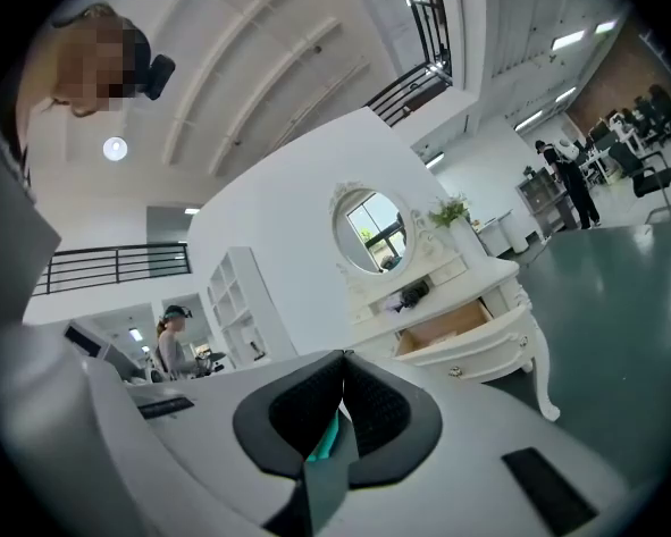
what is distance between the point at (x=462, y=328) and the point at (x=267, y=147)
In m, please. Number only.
6.22
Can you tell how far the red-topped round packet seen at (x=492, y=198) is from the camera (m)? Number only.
Not found.
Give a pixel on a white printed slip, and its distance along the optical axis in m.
Can't see any white printed slip.
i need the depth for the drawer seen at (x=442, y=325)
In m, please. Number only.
0.55
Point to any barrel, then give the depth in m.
Not visible.
